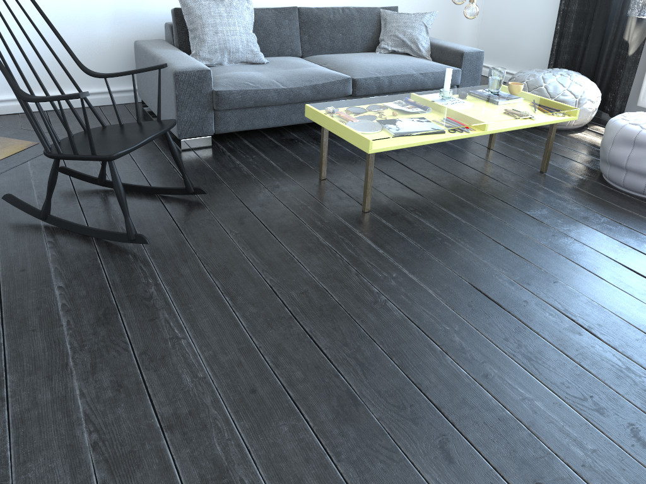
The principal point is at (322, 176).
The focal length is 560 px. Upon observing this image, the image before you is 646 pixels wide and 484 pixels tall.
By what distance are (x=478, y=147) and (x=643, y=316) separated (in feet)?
5.72

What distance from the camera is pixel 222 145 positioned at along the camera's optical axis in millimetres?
3407

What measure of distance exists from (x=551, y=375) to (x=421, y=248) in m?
0.79

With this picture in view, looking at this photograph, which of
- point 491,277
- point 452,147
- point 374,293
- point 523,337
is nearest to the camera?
point 523,337

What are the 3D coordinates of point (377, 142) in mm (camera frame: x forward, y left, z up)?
(2528, -248, 154)

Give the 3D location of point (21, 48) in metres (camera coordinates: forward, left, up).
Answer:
(2.39, 1.30, 0.55)

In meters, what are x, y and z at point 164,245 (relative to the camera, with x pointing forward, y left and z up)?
(2.29, 0.65, -0.29)

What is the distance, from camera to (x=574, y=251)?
2409 millimetres

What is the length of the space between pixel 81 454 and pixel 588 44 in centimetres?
445

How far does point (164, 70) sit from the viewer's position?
3.26m

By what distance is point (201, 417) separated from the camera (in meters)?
1.48

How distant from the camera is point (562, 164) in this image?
133 inches

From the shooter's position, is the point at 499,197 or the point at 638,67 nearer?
the point at 499,197

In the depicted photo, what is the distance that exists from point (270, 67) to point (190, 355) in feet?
7.94

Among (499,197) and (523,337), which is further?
(499,197)

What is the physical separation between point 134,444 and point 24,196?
167cm

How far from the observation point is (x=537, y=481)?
135 centimetres

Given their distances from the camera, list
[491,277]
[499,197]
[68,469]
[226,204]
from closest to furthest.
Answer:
[68,469]
[491,277]
[226,204]
[499,197]

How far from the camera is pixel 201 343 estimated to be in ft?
5.74

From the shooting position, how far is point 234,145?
3415 mm

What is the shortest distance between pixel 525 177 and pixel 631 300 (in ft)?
3.86

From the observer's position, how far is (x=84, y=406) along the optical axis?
1.50 m

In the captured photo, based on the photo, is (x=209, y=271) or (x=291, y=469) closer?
(x=291, y=469)
